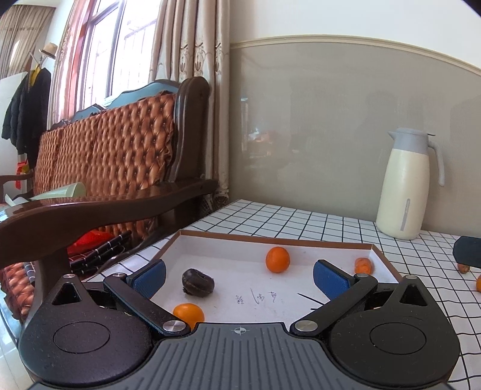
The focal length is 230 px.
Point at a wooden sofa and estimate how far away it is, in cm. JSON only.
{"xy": [120, 168], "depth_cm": 68.3}
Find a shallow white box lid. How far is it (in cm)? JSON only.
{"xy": [331, 244], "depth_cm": 34.0}
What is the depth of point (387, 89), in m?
0.485
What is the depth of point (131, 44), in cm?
103.3
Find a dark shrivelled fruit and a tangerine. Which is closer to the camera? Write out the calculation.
Dark shrivelled fruit: at (198, 282), depth: about 26.3 cm
Tangerine: at (277, 259), depth: about 32.2 cm
Depths: 26.3 < 32.2
Answer: dark shrivelled fruit
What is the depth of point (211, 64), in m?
0.640
